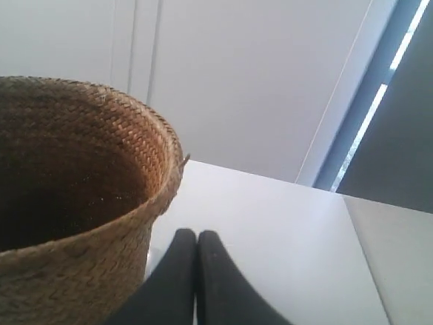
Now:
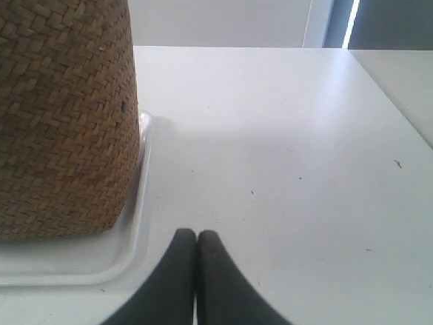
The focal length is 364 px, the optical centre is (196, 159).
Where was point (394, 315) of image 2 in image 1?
out of view
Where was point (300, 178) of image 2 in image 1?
out of view
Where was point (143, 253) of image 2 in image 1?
out of view
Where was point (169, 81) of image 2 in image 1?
[183, 203]
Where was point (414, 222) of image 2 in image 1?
out of view
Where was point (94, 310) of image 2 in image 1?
out of view
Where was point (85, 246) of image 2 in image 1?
out of view
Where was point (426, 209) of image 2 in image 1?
out of view
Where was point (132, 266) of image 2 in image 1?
out of view
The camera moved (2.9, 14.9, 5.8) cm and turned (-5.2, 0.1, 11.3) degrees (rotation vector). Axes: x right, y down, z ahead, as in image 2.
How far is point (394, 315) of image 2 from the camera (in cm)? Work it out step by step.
Match in image 1: out of view, so can't triangulate
Depth by eye ≈ 27.2 cm
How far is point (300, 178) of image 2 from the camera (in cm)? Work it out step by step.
Match in image 1: out of view, so can't triangulate
Depth by eye ≈ 39.8 cm
